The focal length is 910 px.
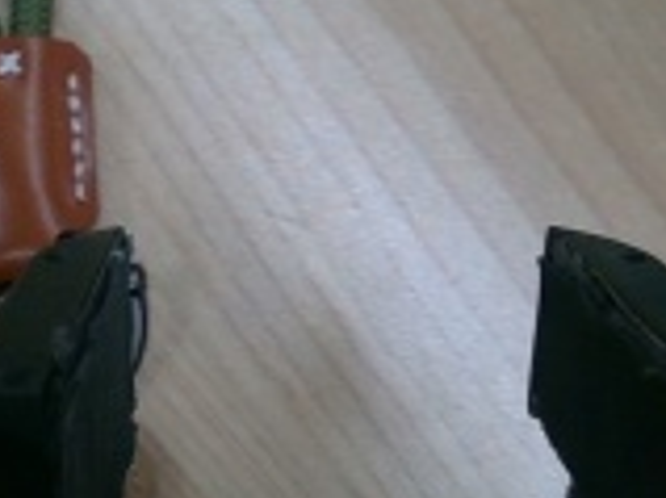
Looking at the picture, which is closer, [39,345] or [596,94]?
[39,345]

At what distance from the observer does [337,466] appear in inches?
6.16

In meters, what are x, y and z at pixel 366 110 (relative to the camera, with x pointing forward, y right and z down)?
(0.165, 0.006, -0.025)

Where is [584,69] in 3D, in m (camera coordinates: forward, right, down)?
(0.172, 0.046, -0.033)

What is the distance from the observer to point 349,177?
0.16 metres

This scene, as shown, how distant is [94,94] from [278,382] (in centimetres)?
6.0

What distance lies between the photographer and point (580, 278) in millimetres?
93

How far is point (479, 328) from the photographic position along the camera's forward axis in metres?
0.16

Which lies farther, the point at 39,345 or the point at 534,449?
the point at 534,449

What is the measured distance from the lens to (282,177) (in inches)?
6.34

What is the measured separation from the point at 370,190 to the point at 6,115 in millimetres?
64

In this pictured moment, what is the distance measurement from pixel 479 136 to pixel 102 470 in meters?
0.11

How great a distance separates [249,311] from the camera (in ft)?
0.52

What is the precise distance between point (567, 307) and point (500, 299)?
7.0cm

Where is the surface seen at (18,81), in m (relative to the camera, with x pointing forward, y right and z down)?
(0.144, -0.051, -0.027)

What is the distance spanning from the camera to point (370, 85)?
165 mm

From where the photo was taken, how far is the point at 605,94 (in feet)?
0.56

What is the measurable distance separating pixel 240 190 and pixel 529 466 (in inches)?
2.75

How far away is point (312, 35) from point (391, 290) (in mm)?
48

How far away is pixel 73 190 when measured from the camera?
0.476ft

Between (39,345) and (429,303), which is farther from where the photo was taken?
(429,303)
